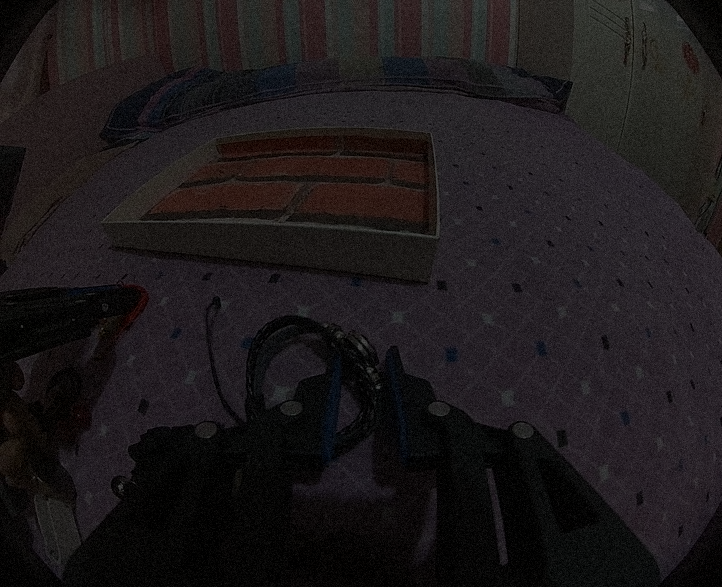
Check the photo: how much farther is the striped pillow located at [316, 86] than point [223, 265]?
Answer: 62.7 cm.
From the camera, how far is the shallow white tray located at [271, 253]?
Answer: 17.5 cm.
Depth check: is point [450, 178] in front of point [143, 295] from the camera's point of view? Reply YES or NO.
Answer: NO.
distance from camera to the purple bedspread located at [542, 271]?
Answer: 16.9 cm.
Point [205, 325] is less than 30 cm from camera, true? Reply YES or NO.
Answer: YES.
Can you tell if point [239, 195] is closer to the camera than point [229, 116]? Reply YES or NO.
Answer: YES.
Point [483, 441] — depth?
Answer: 6.2 cm.
